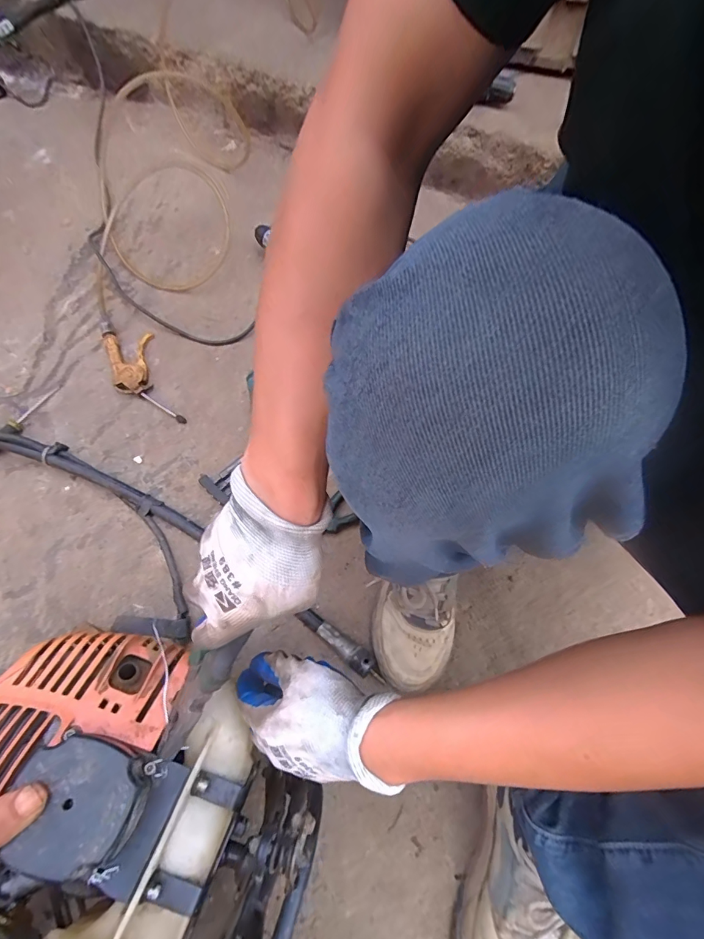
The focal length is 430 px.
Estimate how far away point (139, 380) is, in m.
0.717
